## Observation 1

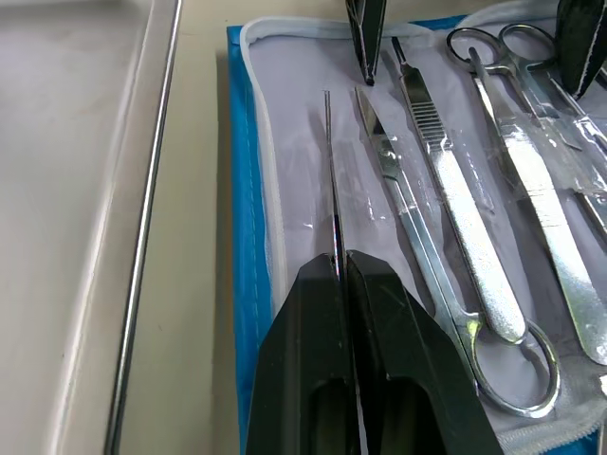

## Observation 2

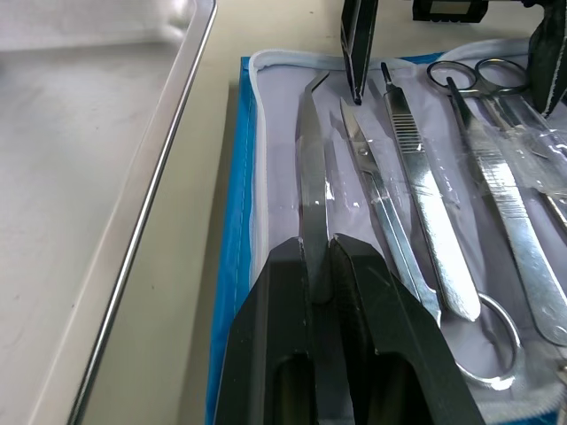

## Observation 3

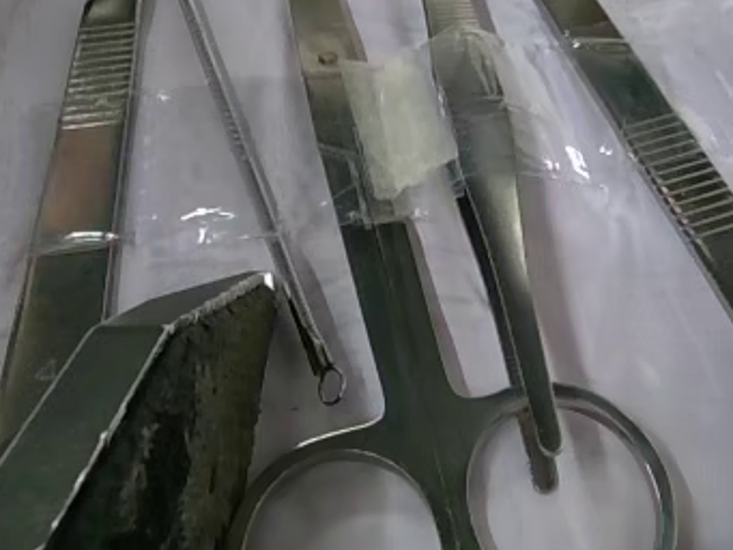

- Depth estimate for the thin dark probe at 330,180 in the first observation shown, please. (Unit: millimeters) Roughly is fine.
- Somewhere near 125 millimeters.
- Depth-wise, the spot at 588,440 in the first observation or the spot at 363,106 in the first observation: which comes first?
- The spot at 588,440 in the first observation is nearer.
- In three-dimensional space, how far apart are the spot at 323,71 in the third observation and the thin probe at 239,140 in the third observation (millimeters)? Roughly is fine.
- I get 16 millimeters.
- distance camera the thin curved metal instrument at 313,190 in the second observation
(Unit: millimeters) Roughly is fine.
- It's roughly 116 millimeters from the lens.
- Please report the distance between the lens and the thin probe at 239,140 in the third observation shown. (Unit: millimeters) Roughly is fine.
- 123 millimeters, roughly.
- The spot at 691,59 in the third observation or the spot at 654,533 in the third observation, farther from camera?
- The more distant is the spot at 691,59 in the third observation.
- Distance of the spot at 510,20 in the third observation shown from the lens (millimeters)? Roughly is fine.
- That's 136 millimeters.
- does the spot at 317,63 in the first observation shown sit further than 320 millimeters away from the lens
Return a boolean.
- False
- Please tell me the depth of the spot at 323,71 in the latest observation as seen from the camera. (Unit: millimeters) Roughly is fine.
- The spot at 323,71 in the latest observation sits about 127 millimeters away.
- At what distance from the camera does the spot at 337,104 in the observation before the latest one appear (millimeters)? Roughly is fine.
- Depth: 147 millimeters.
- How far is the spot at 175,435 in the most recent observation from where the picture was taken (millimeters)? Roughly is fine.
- Approximately 73 millimeters.
